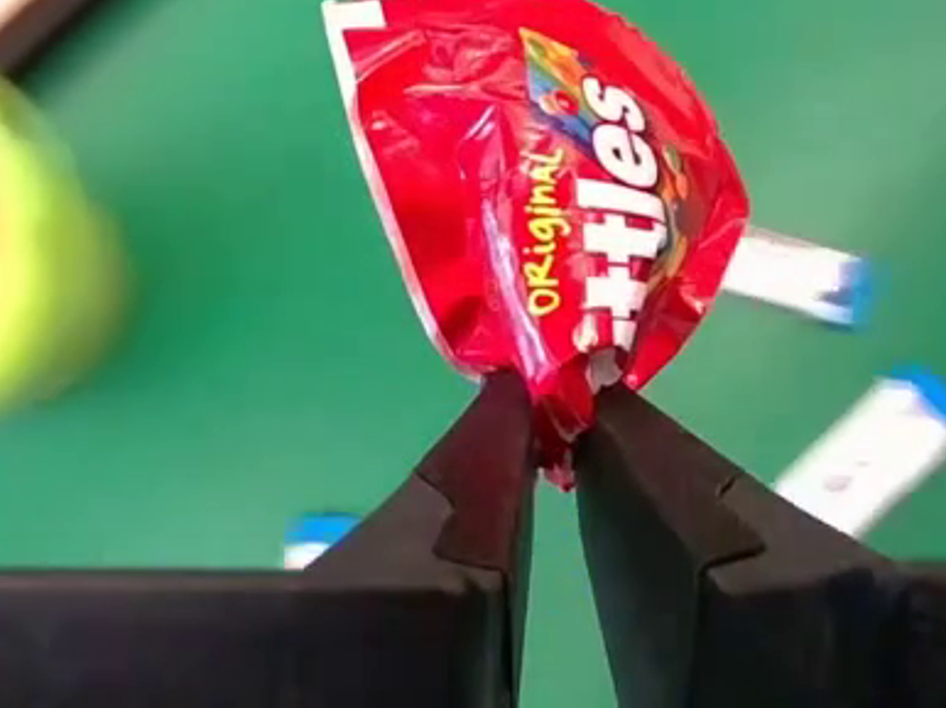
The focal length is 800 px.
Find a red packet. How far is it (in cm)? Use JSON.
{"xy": [555, 180], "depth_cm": 11.0}
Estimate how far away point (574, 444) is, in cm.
9.5
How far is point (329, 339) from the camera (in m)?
0.347
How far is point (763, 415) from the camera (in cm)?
33.8
